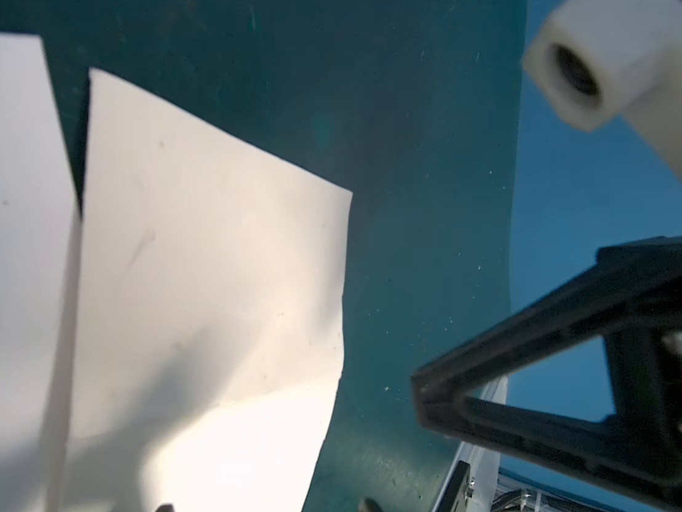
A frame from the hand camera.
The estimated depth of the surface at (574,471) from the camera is 13.3 cm.
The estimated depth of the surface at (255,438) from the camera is 13.3 cm.
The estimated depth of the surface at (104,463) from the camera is 8.4 cm.
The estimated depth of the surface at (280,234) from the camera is 12.9 cm.
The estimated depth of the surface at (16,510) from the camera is 6.8 cm.
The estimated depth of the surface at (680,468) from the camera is 12.1 cm.
